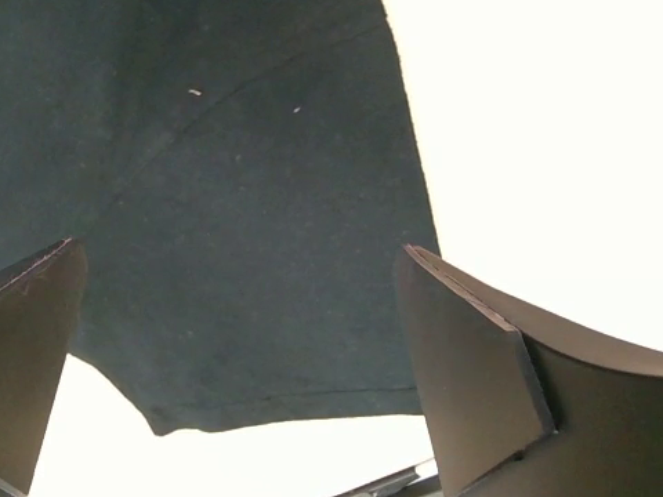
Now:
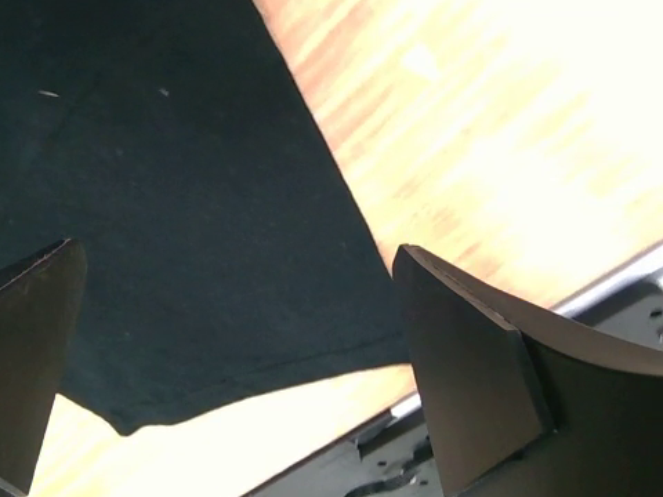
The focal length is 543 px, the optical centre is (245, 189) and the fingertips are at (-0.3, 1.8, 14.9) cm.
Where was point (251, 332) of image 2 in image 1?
[309, 354]
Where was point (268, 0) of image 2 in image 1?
[407, 47]
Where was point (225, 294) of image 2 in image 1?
[295, 311]
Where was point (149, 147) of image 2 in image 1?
[266, 156]
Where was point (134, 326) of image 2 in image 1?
[199, 327]
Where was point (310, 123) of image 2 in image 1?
[416, 161]
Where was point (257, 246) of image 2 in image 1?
[338, 269]
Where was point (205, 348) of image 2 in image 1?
[261, 361]
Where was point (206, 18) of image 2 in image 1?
[351, 51]
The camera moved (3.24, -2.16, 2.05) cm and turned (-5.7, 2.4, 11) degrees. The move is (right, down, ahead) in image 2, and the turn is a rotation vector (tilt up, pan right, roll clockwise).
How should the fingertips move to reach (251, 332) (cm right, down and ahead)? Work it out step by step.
Match in image 1: (309, 354)
Lens distortion: small
With the camera's turn undone = (309, 354) rotated by (5.7, -2.4, -11) degrees = (309, 284)
Disparity in x = 309 - 251 = 58 px
Pixels from centre = 309 - 245 = 64 px
Depth = (focal length * move right - pixels from centre * move ahead) / disparity = (543 * 3.24 - 64 * 2.05) / 58 = (1759.32 - 131.2) / 58 = 1628.12 / 58 = 28.1 cm
Right of the camera = (x - centre x) * depth / focal length = (251 - 245) * 28.1 / 543 = 0.3 cm
Down from the camera = (y - centre y) * depth / focal length = (332 - 189) * 28.1 / 543 = 7.4 cm
From the fingertips = (right, down, depth) - fingertips = (0.3, 7.4, 28.1) - (-0.3, 1.8, 14.9) = (0.6, 5.6, 13.2) cm
Would closing now pinch that exact spot? no
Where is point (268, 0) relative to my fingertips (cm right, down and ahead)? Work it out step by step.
Match in image 1: (407, 47)
Lens distortion: small
With the camera's turn undone = (407, 47) rotated by (5.7, -2.4, -11) degrees = (352, -38)
Disparity in x = 352 - 268 = 84 px
Pixels from centre = 352 - 245 = 107 px
Depth = (focal length * move right - pixels from centre * move ahead) / disparity = (543 * 3.24 - 107 * 2.05) / 84 = (1759.32 - 219.35) / 84 = 1539.97 / 84 = 18.3 cm
Right of the camera = (x - centre x) * depth / focal length = (268 - 245) * 18.3 / 543 = 0.8 cm
Down from the camera = (y - centre y) * depth / focal length = (0 - 189) * 18.3 / 543 = -6.4 cm
From the fingertips = (right, down, depth) - fingertips = (0.8, -6.4, 18.3) - (-0.3, 1.8, 14.9) = (1.1, -8.2, 3.4) cm
Would closing now pinch that exact spot? no
